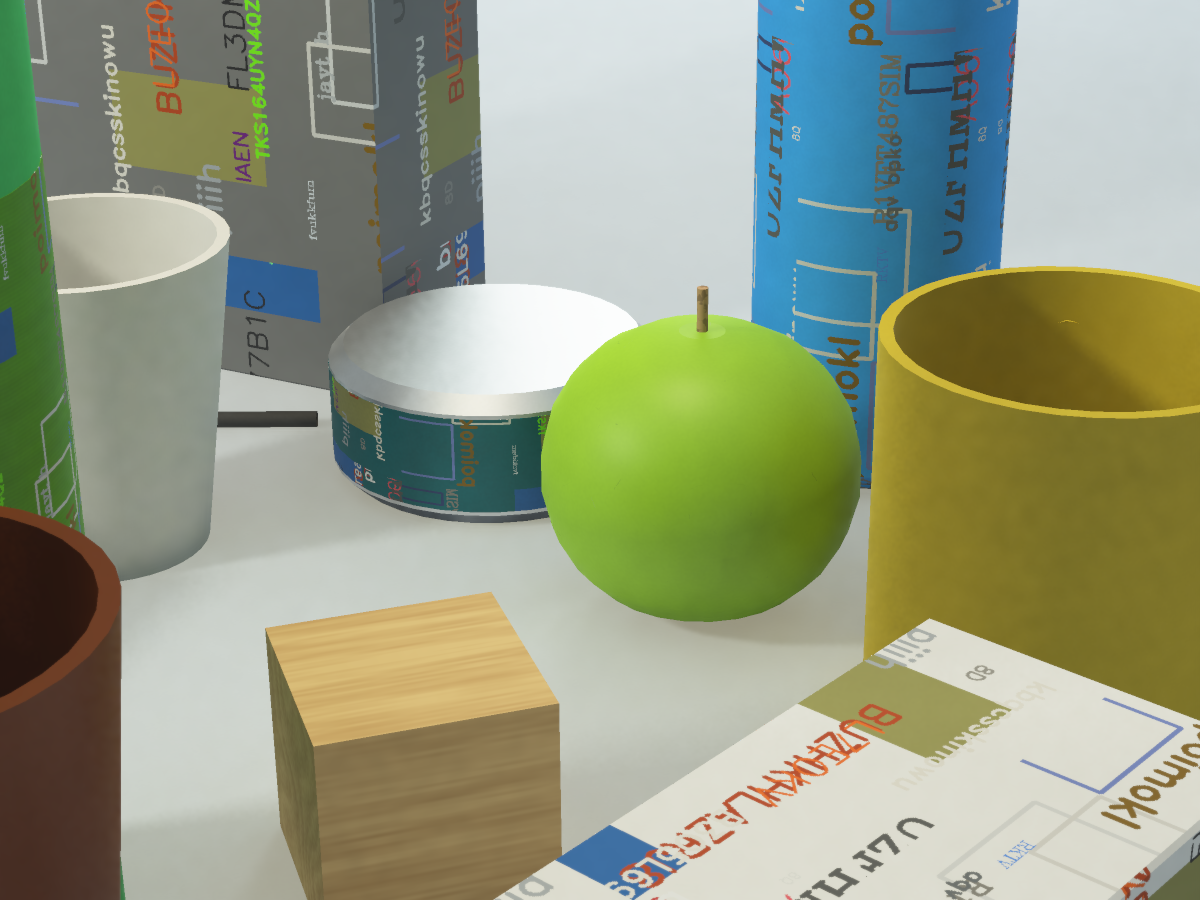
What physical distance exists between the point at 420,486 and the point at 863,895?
277 mm

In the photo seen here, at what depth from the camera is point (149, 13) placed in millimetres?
632

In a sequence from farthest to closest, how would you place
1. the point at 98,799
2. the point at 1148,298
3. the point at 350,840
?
the point at 1148,298
the point at 350,840
the point at 98,799

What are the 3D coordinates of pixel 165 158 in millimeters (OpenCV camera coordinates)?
(-122, -82, 649)

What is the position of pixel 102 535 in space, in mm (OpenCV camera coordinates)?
(-117, 20, 543)

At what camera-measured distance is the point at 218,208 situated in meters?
0.647

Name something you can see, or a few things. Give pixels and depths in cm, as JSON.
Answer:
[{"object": "cube", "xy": [414, 752], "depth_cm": 40.7}, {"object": "mug", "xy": [1041, 485], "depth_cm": 44.1}]

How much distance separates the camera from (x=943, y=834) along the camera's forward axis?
326 mm

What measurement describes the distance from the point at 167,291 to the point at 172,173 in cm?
13.9

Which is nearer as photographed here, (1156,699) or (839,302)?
(1156,699)

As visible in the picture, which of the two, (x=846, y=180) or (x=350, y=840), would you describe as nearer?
(x=350, y=840)

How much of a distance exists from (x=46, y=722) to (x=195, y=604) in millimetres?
255

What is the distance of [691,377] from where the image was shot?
19.63 inches

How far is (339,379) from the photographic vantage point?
0.583 meters

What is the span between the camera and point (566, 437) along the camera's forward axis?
1.669ft

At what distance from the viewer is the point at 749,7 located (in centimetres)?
105.8

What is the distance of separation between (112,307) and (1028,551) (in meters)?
0.209

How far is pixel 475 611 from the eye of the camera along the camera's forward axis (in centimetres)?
44.3
